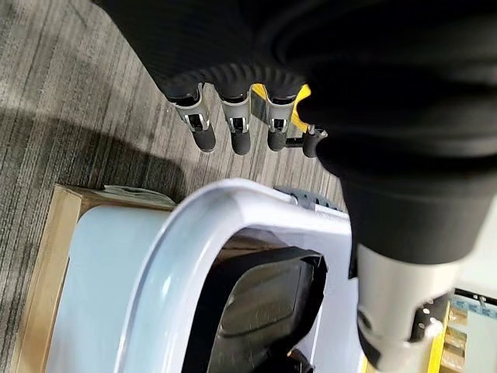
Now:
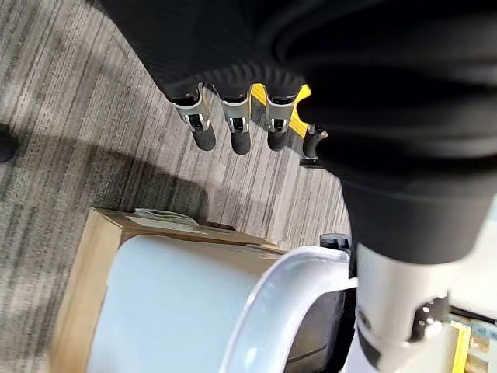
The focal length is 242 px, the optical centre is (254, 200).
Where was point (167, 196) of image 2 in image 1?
[139, 174]
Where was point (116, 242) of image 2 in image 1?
[77, 211]
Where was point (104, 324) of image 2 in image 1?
[66, 293]
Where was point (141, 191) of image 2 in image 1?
[111, 168]
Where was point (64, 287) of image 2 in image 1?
[33, 266]
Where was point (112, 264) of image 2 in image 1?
[72, 234]
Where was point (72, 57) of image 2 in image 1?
[26, 25]
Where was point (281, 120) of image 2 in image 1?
on the gripper
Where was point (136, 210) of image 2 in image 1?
[105, 187]
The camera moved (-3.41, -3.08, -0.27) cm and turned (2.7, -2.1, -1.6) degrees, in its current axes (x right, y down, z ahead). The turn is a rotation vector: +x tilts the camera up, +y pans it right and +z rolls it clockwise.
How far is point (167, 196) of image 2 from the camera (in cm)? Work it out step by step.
Same point in image 1: (139, 174)
Lens distortion: small
With the camera's turn undone = (139, 174) rotated by (-2.7, 2.1, 1.6) degrees = (151, 183)
Shift in x = 151 - 167 = -16 px
Pixels from centre = 151 - 254 = -103 px
Depth = (focal length * move right - pixels from centre * move ahead) / shift = (242 * (-3.41) - (-103) * (-0.27)) / (-16) = (-825.22 - 27.81) / (-16) = -853.03 / (-16) = 53.3 cm
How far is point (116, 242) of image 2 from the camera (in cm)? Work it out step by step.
Same point in image 1: (77, 211)
Lens distortion: small
With the camera's turn undone = (77, 211) rotated by (-2.7, 2.1, 1.6) degrees = (89, 217)
Shift in x = 89 - 116 = -27 px
Pixels from centre = 89 - 254 = -165 px
Depth = (focal length * move right - pixels from centre * move ahead) / shift = (242 * (-3.41) - (-165) * (-0.27)) / (-27) = (-825.22 - 44.55) / (-27) = -869.77 / (-27) = 32.2 cm
